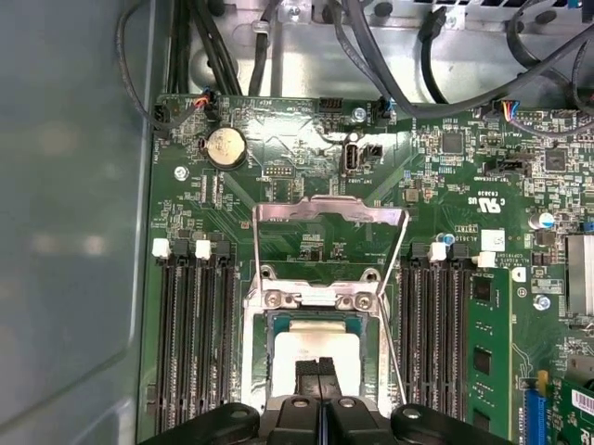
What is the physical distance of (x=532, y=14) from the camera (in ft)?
0.71

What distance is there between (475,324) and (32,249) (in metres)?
0.19

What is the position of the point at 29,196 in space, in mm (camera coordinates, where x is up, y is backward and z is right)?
(9, -108, -79)

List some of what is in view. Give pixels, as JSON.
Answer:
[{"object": "cpu cover", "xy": [330, 210]}]

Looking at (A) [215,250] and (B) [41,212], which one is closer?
(B) [41,212]

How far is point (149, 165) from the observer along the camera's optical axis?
0.20m

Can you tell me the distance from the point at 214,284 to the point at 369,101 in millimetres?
129

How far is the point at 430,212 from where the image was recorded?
19.8cm

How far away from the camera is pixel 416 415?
10.4 cm

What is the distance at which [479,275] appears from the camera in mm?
181

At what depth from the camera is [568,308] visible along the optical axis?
0.20 metres

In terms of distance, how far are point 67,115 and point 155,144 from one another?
0.07m

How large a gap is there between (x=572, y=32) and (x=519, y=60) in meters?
0.06

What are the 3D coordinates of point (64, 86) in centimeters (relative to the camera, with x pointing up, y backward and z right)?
(4.7, -12.3, -7.8)

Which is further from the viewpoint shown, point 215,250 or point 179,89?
point 179,89

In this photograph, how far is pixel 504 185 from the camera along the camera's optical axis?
0.20 metres

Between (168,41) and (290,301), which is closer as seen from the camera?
(290,301)

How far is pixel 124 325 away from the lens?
175 mm
